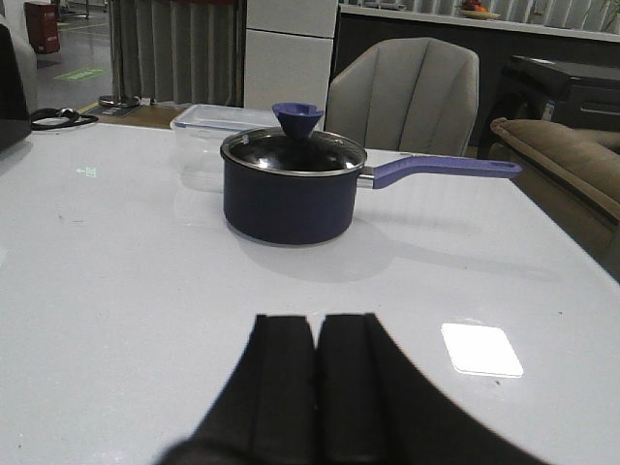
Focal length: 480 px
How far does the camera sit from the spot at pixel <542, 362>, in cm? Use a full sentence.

Along the camera's viewing axis, the spot at pixel <542, 362> is 40.5 centimeters out.

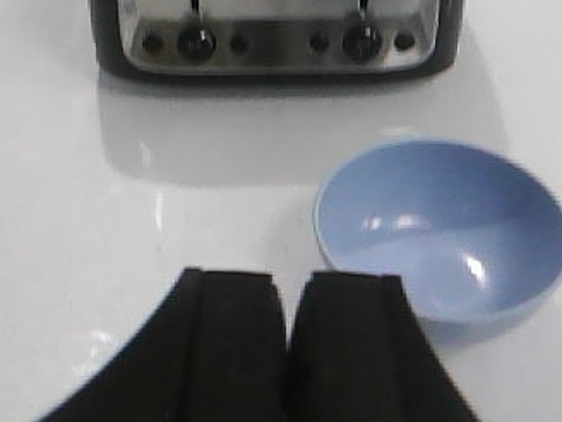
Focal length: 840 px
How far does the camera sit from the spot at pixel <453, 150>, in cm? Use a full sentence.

Along the camera's viewing axis, the spot at pixel <453, 150> is 48.4 centimeters out.

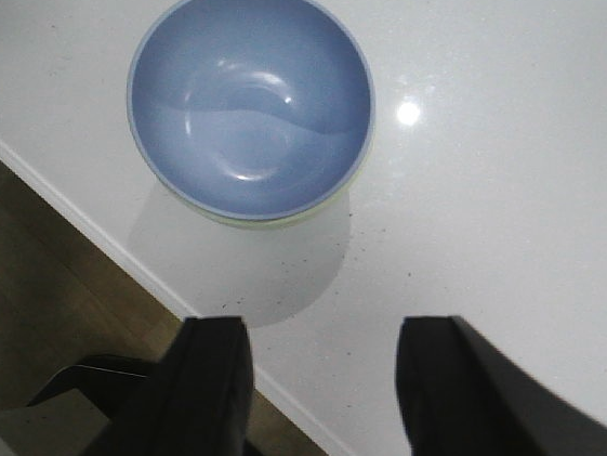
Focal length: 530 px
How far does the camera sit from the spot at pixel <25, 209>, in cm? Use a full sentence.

Along the camera's viewing axis, the spot at pixel <25, 209> is 110.8 centimeters out.

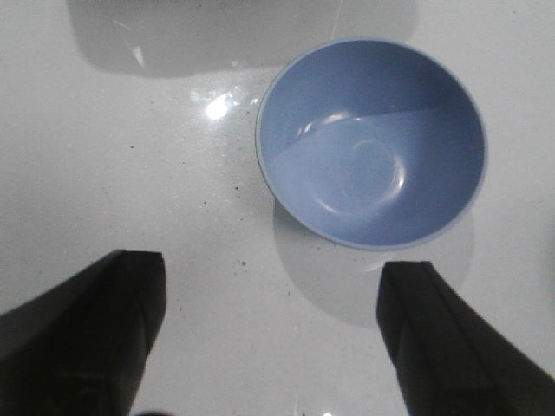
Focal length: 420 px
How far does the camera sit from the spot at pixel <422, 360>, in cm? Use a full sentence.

Along the camera's viewing axis, the spot at pixel <422, 360> is 7.9 centimeters out.

